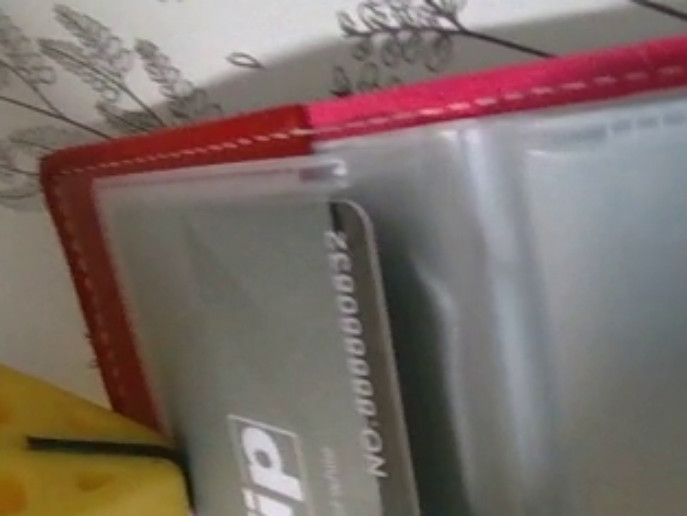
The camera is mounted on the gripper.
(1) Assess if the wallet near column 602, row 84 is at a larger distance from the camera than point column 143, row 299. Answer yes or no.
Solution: No
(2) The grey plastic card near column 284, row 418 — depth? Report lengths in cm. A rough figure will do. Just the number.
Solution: 11
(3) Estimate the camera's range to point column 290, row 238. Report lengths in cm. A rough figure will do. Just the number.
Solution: 10
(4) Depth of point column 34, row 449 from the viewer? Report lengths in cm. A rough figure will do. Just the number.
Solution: 12
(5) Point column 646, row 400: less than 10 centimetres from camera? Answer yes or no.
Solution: Yes
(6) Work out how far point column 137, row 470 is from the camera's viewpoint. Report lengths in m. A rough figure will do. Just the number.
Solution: 0.12
